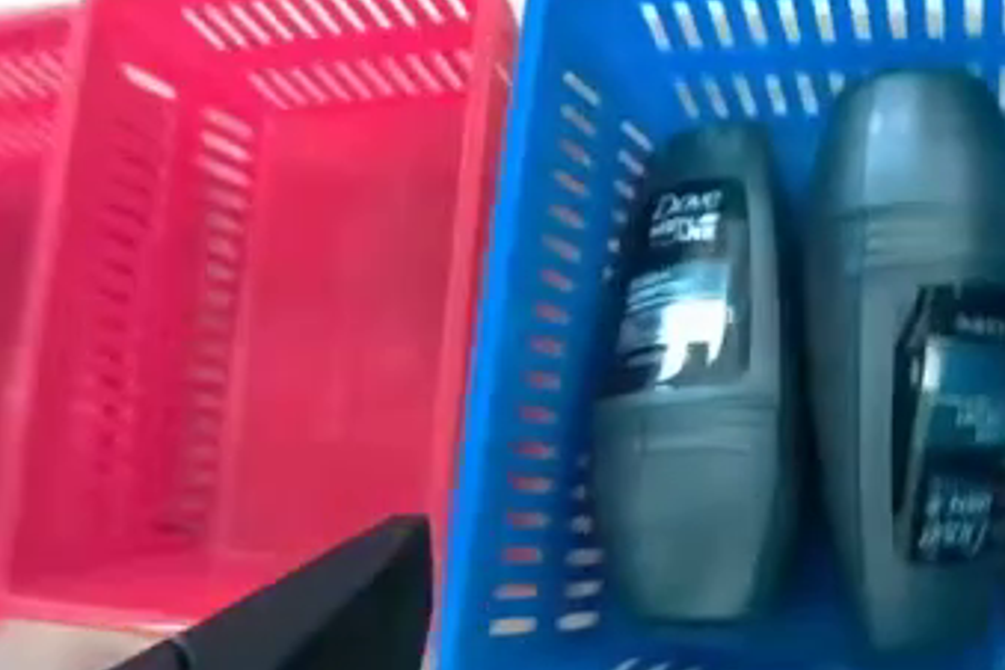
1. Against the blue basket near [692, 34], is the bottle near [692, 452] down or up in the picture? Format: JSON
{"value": "down"}
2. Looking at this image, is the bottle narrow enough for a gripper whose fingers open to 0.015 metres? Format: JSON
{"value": false}
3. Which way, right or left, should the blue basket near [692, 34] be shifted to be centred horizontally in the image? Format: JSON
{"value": "left"}
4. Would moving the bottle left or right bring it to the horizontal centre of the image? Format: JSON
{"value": "left"}
